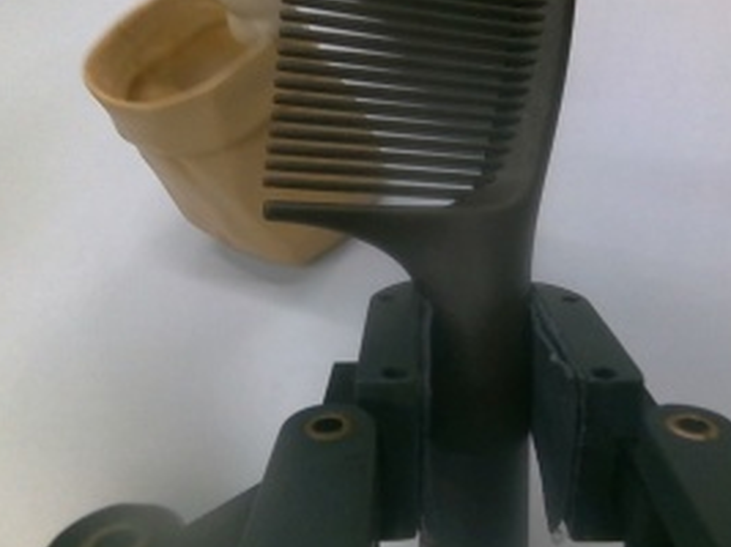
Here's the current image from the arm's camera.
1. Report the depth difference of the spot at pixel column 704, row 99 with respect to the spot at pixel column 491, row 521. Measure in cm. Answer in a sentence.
The depth offset of the spot at pixel column 704, row 99 relative to the spot at pixel column 491, row 521 is 12.3 cm.
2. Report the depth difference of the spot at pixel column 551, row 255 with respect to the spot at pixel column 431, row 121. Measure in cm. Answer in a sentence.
The depth offset of the spot at pixel column 551, row 255 relative to the spot at pixel column 431, row 121 is 10.7 cm.
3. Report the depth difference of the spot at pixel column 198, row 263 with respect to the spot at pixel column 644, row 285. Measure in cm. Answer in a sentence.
The depth offset of the spot at pixel column 198, row 263 relative to the spot at pixel column 644, row 285 is 7.2 cm.
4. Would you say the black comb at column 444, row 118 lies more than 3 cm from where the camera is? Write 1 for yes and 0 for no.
1
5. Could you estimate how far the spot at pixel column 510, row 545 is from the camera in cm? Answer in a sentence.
The depth of the spot at pixel column 510, row 545 is 8.6 cm.
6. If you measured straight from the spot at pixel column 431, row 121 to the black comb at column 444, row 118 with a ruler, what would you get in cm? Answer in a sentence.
The black comb at column 444, row 118 lies at a distance from the spot at pixel column 431, row 121 of about 0.2 cm.
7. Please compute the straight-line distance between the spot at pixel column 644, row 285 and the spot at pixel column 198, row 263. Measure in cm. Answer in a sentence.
In the real scene, the spot at pixel column 644, row 285 and the spot at pixel column 198, row 263 are separated by 16.9 cm, point to point.
